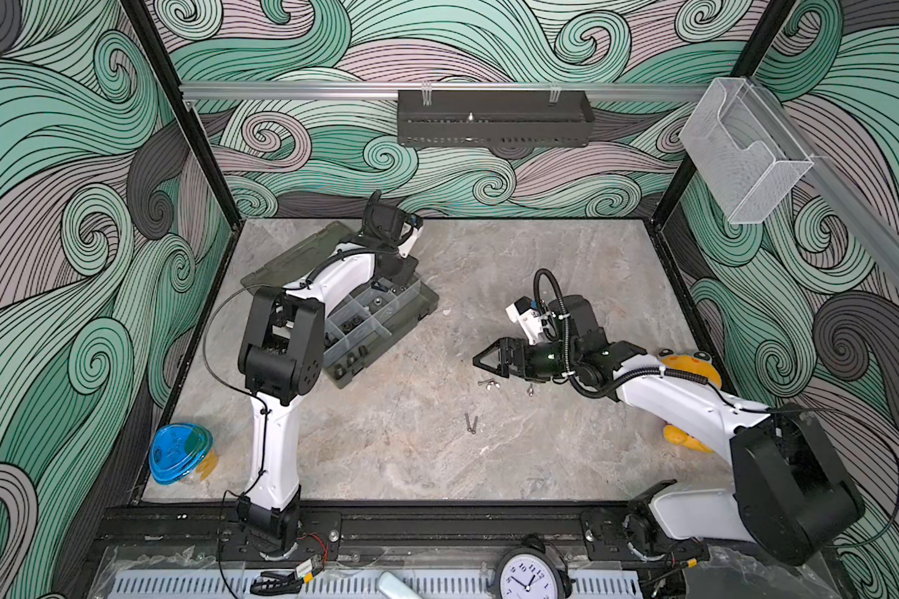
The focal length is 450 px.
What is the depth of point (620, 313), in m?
1.04
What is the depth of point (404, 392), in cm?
92.1
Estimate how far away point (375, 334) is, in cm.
100.5
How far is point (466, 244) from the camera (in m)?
1.19
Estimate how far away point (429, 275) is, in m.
1.12
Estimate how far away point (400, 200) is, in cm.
122.8
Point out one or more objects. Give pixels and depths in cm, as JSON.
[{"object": "grey compartment organizer box", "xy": [377, 316], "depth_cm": 97.8}, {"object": "blue lid fruit cup", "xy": [181, 452], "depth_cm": 74.4}]
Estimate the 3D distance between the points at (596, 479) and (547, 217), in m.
0.69
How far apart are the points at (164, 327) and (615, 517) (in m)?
0.95
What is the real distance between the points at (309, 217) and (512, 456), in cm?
80.5
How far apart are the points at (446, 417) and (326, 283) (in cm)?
43.0
